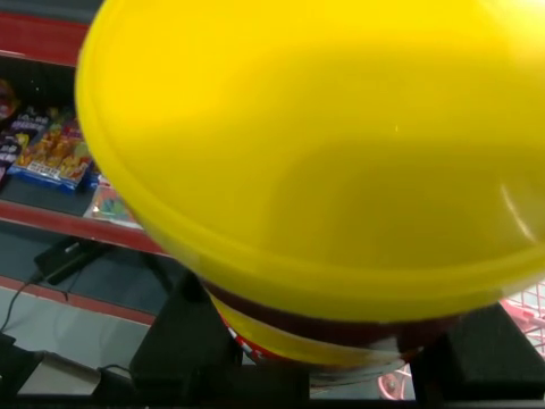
**Quick one: depth of the spot at [59, 320]? (in cm)**
That's 114.1 cm.

**Measure how far the spot at [149, 283] and the spot at [84, 345] are from each other. (in cm)**
Just about 26.2 cm.

**What's the distance between the spot at [9, 284] and the spot at [90, 352]? (in cm)**
I get 31.1 cm.

**What depth would a depth sensor at the camera report for the spot at [84, 345]? (in cm)**
Depth: 110.6 cm.

**What depth does the camera see the spot at [9, 274] at? (in cm)**
Close to 111.2 cm.

**In this picture, how far from the camera is the spot at [149, 283]? (in cm)**
Maybe 109.5 cm.

**What is the true 3D distance from the spot at [9, 274] to the spot at [85, 274]? (in cm)**
20.8 cm or so.

**distance camera the spot at [90, 352]
(in cm)**
109.7 cm.

